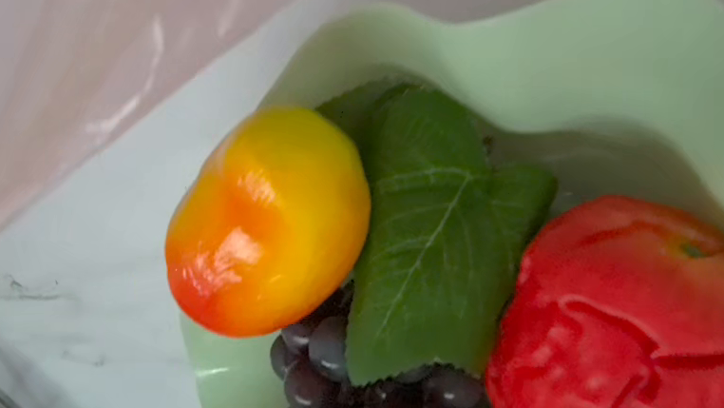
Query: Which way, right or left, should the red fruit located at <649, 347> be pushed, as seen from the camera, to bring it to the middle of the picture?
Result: left
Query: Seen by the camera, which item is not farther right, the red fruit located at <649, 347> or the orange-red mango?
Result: the orange-red mango
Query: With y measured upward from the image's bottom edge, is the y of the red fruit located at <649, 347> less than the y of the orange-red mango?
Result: yes
